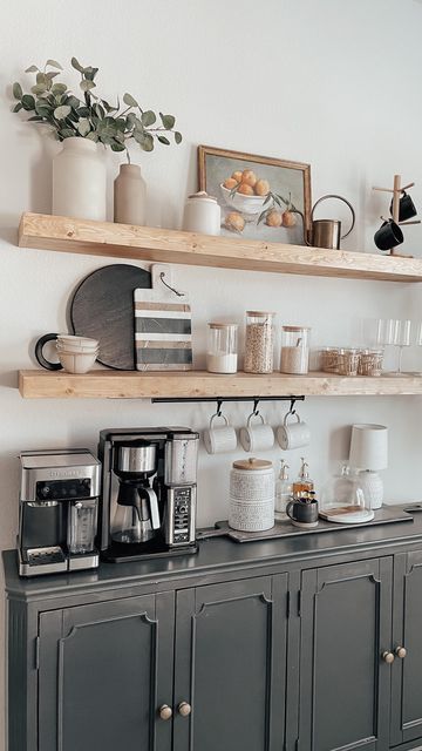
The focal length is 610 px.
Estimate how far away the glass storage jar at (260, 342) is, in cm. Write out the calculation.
Endpoints: (260, 311), (258, 374)
Actual span ~ 21.9 cm
Span in pixels = sqrt((260 - 258)**2 + (374 - 311)**2) = 63 px
Depth = focal length * actual span / span in pixels = 610 * 21.9 / 63 = 212.0 cm
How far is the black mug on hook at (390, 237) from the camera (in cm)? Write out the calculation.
Endpoints: (388, 218), (388, 251)
Actual span ~ 12.5 cm
Span in pixels = 251 - 218 = 33 px
Depth = focal length * actual span / span in pixels = 610 * 12.5 / 33 = 231.1 cm
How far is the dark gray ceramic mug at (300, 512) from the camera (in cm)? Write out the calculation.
Endpoints: (286, 512), (318, 512)
Actual span ~ 11.5 cm
Span in pixels = 318 - 286 = 32 px
Depth = focal length * actual span / span in pixels = 610 * 11.5 / 32 = 219.2 cm
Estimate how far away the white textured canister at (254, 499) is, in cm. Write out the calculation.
Endpoints: (252, 457), (251, 532)
Actual span ~ 25.8 cm
Span in pixels = sqrt((252 - 251)**2 + (532 - 457)**2) = 75 px
Depth = focal length * actual span / span in pixels = 610 * 25.8 / 75 = 209.8 cm
